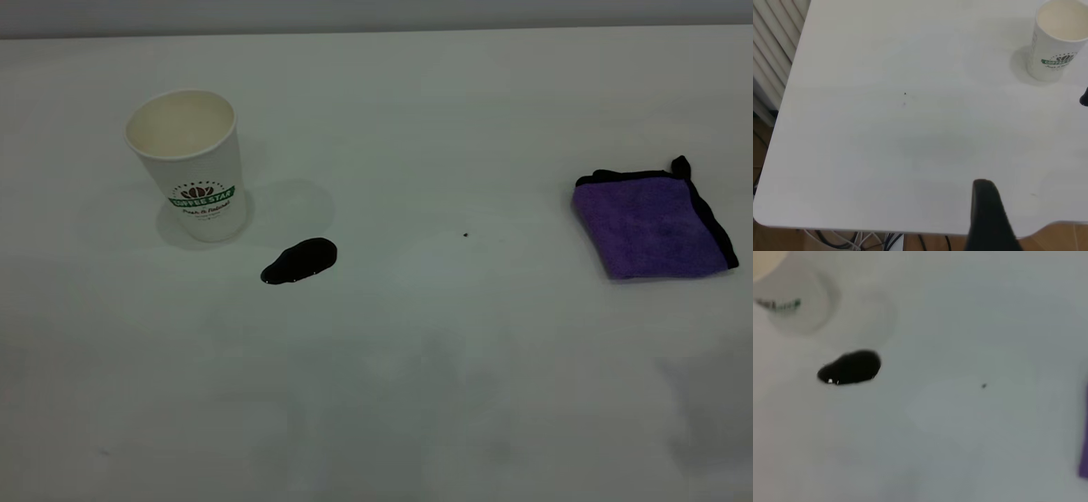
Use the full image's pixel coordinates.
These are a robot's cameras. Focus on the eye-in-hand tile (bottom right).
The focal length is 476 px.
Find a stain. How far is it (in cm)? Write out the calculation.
Position in the image: (848, 368)
Opposite edges: (818, 377), (880, 361)
Apparent size = sqrt((880 - 818)^2 + (377 - 361)^2) = 64 px
Actual size: about 7.2 cm
Distance = focal length * actual size / apparent size = 476 * 7.2 / 64 = 53.6 cm
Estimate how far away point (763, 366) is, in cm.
54.8
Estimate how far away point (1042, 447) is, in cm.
46.4
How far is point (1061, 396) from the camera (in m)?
0.479
